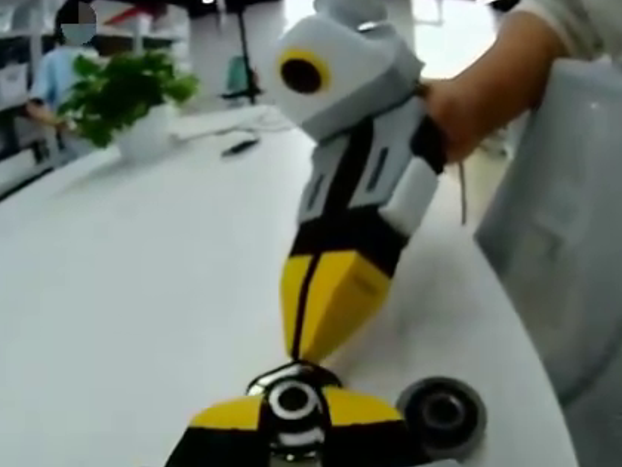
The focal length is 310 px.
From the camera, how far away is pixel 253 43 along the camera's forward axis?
4.423 meters

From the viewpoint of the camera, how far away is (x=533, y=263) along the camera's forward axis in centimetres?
20.8

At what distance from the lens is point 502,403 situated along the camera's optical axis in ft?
0.395

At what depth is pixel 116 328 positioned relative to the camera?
0.602 feet

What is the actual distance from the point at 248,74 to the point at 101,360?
6.712 ft

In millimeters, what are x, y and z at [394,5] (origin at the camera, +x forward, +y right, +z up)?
(3983, 1408, 3661)

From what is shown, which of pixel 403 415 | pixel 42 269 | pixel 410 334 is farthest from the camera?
pixel 42 269

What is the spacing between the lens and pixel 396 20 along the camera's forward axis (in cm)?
408.8

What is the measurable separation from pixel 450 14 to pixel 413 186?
5675 millimetres

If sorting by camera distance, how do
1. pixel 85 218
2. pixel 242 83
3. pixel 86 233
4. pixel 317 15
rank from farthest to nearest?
1. pixel 242 83
2. pixel 85 218
3. pixel 86 233
4. pixel 317 15

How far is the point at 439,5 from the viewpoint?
151.62 inches

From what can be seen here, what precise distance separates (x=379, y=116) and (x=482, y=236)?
18.3 centimetres

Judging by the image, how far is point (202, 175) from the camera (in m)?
0.487

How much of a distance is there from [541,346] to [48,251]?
0.513 meters

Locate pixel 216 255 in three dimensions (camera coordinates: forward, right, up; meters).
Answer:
(0.262, -0.080, -0.019)

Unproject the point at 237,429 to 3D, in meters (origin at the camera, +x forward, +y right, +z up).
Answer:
(0.077, -0.020, -0.057)

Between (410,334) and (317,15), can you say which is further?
(410,334)

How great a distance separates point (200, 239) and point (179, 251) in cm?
2.6

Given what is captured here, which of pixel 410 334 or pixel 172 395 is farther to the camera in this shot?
pixel 410 334

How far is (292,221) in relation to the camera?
312mm

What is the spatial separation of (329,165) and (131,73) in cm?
64.8

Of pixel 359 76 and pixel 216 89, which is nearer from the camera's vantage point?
pixel 359 76

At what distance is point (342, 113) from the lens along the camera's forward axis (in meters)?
0.163
